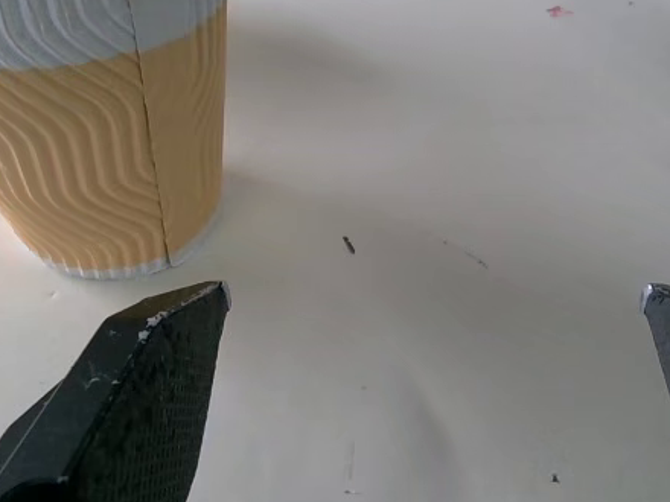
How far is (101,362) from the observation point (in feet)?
0.231

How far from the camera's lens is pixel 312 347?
156mm

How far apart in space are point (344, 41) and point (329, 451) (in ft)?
0.541

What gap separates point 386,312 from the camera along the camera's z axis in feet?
0.537

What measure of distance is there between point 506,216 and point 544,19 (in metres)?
0.127

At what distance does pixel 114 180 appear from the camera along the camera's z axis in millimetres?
137

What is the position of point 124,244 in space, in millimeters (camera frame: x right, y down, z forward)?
(-53, -2, 155)

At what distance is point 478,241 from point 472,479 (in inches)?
2.85

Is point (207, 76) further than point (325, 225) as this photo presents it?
No

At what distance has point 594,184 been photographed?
0.646 ft

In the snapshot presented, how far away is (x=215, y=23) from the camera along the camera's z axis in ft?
0.426

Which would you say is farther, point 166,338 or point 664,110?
point 664,110

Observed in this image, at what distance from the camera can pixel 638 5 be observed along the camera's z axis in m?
0.280

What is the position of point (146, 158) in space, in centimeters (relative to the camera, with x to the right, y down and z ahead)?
(-4.2, -2.1, 13.7)

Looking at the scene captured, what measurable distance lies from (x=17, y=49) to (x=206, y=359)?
0.209ft

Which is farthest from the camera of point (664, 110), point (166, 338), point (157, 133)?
point (664, 110)

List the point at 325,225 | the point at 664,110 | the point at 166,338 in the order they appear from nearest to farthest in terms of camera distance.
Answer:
the point at 166,338
the point at 325,225
the point at 664,110

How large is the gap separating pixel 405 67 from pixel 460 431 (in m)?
0.145

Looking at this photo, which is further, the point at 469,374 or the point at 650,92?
the point at 650,92

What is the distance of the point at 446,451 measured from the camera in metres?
0.141

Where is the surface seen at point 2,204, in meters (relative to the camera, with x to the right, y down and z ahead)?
(-0.078, -0.011, 0.146)

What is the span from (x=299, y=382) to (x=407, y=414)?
0.028 meters

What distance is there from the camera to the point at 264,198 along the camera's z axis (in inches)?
7.40
